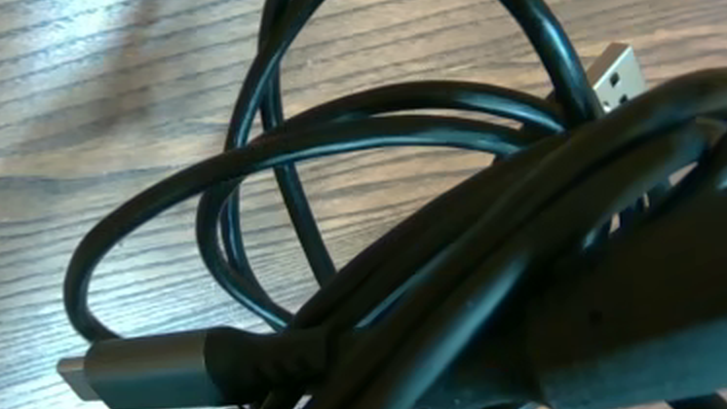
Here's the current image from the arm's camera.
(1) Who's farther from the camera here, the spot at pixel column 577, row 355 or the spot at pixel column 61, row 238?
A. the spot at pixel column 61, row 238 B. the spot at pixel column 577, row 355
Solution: A. the spot at pixel column 61, row 238
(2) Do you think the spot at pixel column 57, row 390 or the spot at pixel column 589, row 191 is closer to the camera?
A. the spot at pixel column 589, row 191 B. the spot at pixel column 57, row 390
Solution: A. the spot at pixel column 589, row 191
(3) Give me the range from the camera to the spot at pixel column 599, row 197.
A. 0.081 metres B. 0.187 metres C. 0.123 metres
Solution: A. 0.081 metres
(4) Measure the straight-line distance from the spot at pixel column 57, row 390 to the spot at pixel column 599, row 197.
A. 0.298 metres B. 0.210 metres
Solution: B. 0.210 metres
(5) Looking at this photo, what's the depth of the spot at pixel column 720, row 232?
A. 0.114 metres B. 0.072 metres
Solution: B. 0.072 metres
